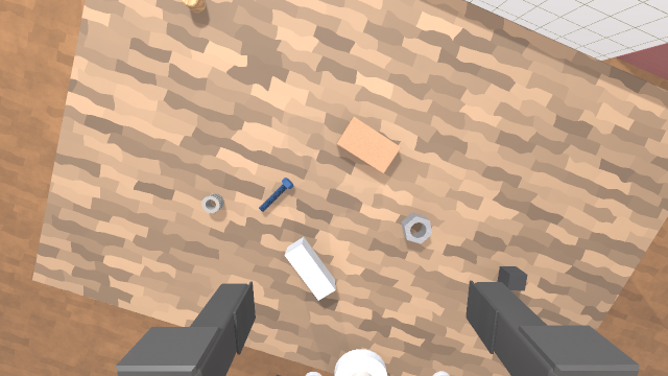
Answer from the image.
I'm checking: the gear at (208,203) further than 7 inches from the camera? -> yep
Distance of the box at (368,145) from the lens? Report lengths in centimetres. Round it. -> 39
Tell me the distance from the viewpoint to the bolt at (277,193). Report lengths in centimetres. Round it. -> 41
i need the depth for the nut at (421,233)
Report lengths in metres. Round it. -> 0.42
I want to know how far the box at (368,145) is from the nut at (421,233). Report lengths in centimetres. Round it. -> 16
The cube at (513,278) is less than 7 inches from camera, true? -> nope
